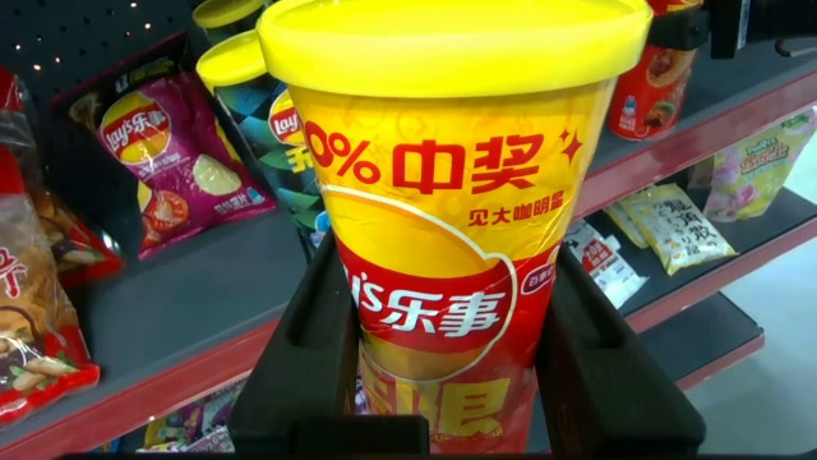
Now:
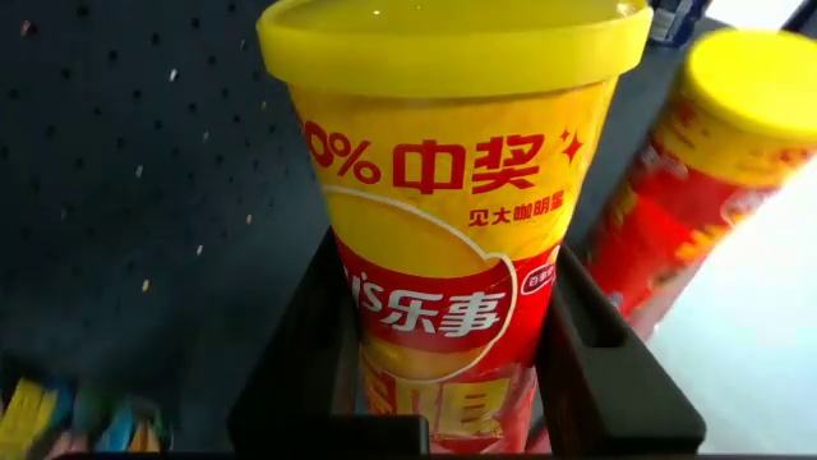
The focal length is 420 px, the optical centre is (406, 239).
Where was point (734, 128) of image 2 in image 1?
out of view
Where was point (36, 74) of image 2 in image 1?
out of view
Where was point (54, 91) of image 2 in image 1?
out of view
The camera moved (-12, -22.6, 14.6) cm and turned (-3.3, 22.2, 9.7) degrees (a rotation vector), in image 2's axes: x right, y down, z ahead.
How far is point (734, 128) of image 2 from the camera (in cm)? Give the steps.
Same point in image 1: out of view, so can't triangulate
Estimated depth ≈ 18.4 cm
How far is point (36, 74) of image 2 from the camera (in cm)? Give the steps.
Same point in image 1: out of view, so can't triangulate
Estimated depth ≈ 23.0 cm
